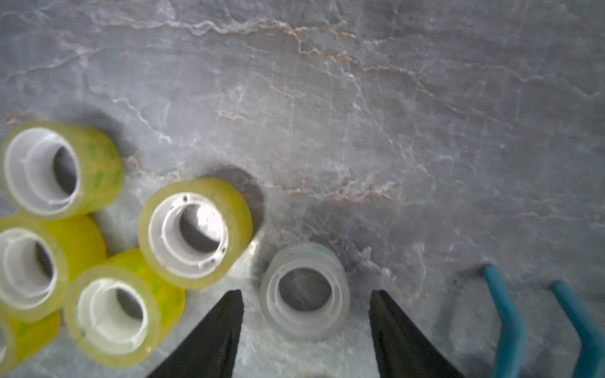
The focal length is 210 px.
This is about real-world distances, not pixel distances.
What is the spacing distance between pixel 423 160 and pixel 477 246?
47 millimetres

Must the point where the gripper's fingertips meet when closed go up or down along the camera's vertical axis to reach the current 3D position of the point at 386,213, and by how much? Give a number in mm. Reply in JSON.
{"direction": "up", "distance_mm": 38}

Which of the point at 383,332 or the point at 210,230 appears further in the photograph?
the point at 210,230

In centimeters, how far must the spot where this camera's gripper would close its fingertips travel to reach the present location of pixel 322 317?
1.6

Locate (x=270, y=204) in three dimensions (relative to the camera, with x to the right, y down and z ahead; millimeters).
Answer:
(-16, 9, 105)

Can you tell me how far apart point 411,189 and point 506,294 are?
5.8 centimetres

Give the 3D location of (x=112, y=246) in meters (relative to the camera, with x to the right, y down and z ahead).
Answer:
(-0.103, 0.031, 0.113)

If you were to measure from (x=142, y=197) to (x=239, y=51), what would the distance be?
8.4 centimetres

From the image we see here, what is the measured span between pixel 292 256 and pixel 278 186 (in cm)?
3.2

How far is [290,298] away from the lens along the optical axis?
110 millimetres

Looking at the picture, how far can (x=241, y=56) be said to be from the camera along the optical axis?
98 mm

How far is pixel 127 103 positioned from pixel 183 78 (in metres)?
0.031

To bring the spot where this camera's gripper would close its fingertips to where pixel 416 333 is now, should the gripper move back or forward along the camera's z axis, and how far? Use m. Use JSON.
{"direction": "back", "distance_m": 0.026}

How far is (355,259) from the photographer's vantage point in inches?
4.14

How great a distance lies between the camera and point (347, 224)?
103mm

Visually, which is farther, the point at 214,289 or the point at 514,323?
the point at 214,289

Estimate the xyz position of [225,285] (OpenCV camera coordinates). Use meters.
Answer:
(-0.041, 0.050, 0.111)

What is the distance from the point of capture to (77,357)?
0.123m

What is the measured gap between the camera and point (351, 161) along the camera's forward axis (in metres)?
0.100

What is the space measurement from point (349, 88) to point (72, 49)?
13.5 cm

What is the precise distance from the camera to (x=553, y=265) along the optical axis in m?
0.100

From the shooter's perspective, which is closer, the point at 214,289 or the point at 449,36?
the point at 449,36

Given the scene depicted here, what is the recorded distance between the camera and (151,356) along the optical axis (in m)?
0.119

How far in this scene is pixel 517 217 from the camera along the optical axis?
3.86 inches

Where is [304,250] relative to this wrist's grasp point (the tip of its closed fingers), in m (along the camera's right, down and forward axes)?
(0.000, -0.021, 0.006)
